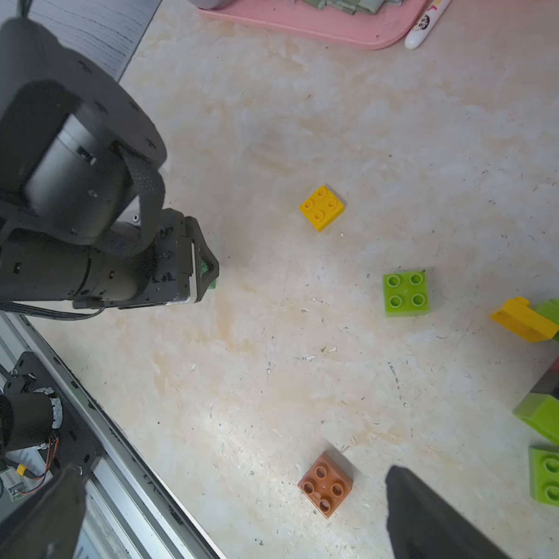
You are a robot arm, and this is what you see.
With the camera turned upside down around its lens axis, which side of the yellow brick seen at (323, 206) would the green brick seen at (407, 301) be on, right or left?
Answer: left
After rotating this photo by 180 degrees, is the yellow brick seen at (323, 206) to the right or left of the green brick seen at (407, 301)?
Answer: right
